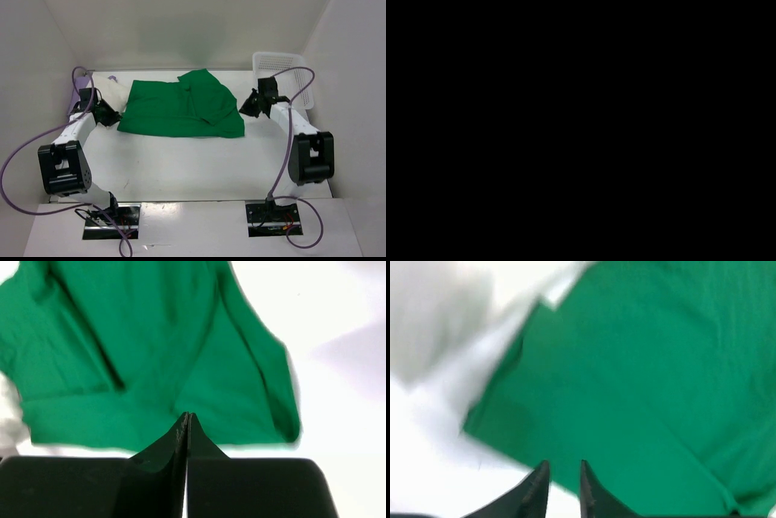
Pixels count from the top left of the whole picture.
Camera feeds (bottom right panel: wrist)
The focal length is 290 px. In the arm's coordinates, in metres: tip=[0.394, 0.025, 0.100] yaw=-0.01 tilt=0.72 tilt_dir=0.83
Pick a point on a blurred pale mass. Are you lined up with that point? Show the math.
Blurred pale mass: at (405, 319)
Where the gripper would land if lowered vertically: (507, 418)
Error right in the image ≈ -0.057 m
Error up in the image ≈ 0.070 m
Image right, in the arm's axes = (cos(yaw), sin(yaw)) = (cos(-0.01), sin(-0.01)) = (1.000, -0.010)
Image up, in the arm's axes = (-sin(yaw), cos(yaw)) = (0.010, 1.000)
Move = error right × image right + error up × image up = -0.057 × (1.000, -0.010) + 0.070 × (0.010, 1.000) = (-0.056, 0.071) m
New position = tip + move = (0.394, 0.025) + (-0.056, 0.071) = (0.338, 0.096) m
Distance to move = √((-0.056)² + 0.071²) = 0.090 m
Lined up (within 0.02 m)? 0.090 ≥ 0.02, so no
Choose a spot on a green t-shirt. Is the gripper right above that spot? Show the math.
Green t-shirt: at (656, 378)
Where the gripper would land if lowered vertically: (507, 418)
Error right in the image ≈ 0.148 m
Error up in the image ≈ 0.017 m
Image right, in the arm's axes = (cos(yaw), sin(yaw)) = (cos(-0.01), sin(-0.01)) = (1.000, -0.010)
Image up, in the arm's axes = (-sin(yaw), cos(yaw)) = (0.010, 1.000)
Move = error right × image right + error up × image up = 0.148 × (1.000, -0.010) + 0.017 × (0.010, 1.000) = (0.148, 0.016) m
New position = tip + move = (0.394, 0.025) + (0.148, 0.016) = (0.542, 0.041) m
Distance to move = √(0.148² + 0.016²) = 0.149 m
Lined up (within 0.02 m)? 0.149 ≥ 0.02, so no
